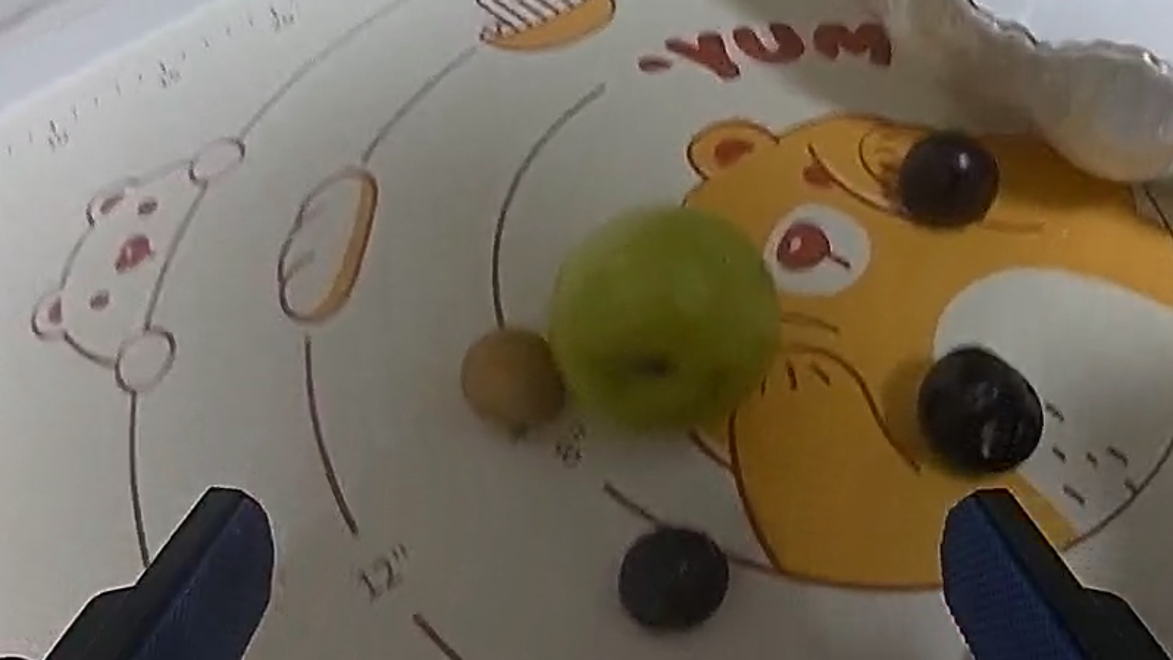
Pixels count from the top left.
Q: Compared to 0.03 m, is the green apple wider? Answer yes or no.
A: yes
